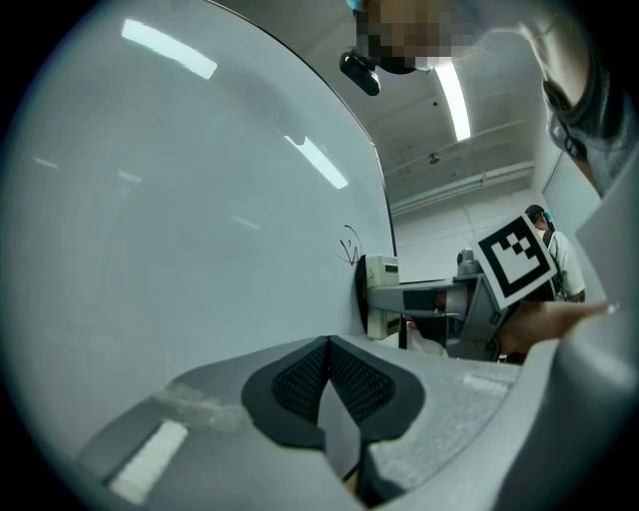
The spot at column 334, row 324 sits 159mm from the camera.
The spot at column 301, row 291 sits 134mm from the camera.
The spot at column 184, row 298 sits 68mm from the camera.
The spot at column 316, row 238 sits 161mm from the camera.
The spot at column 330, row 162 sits 216mm from the camera.
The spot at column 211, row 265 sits 84mm from the camera.
